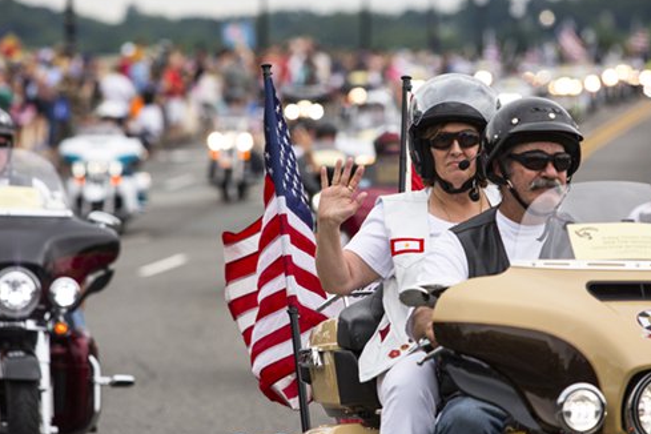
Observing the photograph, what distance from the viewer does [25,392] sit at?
17.8 m

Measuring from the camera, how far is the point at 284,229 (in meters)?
15.0

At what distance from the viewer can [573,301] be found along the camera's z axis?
972 cm

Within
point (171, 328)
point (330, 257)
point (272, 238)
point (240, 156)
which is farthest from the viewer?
point (240, 156)

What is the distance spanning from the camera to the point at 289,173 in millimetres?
15299

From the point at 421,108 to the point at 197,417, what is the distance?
1155cm

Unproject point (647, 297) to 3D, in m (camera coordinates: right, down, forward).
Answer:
(0.81, 0.20, 9.83)

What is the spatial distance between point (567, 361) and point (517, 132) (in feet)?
5.64

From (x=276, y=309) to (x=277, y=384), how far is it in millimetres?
311

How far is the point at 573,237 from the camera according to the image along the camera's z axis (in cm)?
1027

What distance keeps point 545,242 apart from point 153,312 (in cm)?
2548

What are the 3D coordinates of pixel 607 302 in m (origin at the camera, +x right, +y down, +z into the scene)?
(0.70, 0.21, 9.75)

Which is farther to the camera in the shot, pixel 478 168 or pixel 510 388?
pixel 478 168

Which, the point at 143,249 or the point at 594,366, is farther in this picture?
the point at 143,249

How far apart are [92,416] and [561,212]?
8.64 m

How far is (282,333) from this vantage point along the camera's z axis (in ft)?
48.4

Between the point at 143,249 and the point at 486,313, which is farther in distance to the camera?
the point at 143,249

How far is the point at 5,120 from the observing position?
68.6 ft

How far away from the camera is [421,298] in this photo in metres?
10.6

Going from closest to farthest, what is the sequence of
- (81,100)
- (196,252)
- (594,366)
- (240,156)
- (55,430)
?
(594,366) < (55,430) < (196,252) < (240,156) < (81,100)

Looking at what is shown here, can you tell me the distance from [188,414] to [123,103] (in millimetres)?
48361

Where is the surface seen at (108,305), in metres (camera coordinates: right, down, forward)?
(-2.03, 0.83, 36.76)

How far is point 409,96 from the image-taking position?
48.8ft
